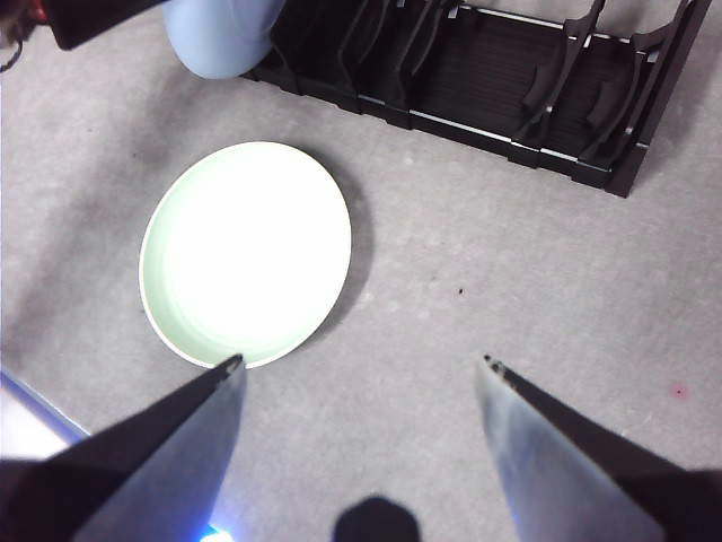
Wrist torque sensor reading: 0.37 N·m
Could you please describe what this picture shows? A pale green plate sits on a grey surface near a black dish rack and a light blue rounded item, with open gripper fingers in the foreground.
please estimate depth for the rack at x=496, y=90 41.8 centimetres
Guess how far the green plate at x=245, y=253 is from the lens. 45.7 centimetres
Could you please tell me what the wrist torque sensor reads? The wrist torque sensor reads 0.37 N·m.
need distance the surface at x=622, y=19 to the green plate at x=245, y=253 36.8 centimetres
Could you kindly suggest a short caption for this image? Pale plate beside a black rack
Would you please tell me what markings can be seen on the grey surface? It has a small dark speck and a small reddish-pink spot.
